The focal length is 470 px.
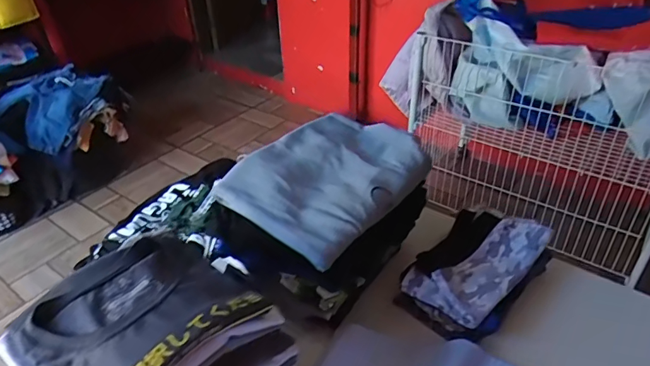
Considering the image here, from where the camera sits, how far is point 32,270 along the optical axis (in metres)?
1.89

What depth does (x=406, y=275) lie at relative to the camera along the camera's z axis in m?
0.72

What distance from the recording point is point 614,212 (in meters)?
1.51

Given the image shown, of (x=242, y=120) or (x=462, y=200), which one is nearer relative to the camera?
(x=462, y=200)

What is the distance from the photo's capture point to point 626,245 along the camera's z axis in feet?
5.04

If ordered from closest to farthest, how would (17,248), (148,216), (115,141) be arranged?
(148,216) < (17,248) < (115,141)

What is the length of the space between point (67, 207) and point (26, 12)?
95.5cm

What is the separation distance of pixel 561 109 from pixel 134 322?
4.876 ft

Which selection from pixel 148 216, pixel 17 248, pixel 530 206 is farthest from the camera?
pixel 17 248

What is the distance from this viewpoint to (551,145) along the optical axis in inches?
64.04

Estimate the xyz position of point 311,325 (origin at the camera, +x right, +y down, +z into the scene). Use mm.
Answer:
(-20, 213, 698)

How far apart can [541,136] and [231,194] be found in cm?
131.3

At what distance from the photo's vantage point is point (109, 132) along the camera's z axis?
2235 millimetres

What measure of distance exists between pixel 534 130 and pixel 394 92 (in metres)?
0.55

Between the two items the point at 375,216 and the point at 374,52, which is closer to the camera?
the point at 375,216

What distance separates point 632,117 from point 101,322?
1.48 m

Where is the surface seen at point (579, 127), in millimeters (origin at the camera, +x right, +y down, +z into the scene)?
(826, -180, 1525)

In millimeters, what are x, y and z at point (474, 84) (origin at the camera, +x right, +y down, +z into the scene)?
(499, -327, 1560)

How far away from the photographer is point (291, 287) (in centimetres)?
68.9

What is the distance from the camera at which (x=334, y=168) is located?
0.73 m

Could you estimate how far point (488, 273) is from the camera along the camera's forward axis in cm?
71.1

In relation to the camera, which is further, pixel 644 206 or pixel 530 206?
pixel 530 206

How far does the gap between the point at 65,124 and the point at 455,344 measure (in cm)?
188.7
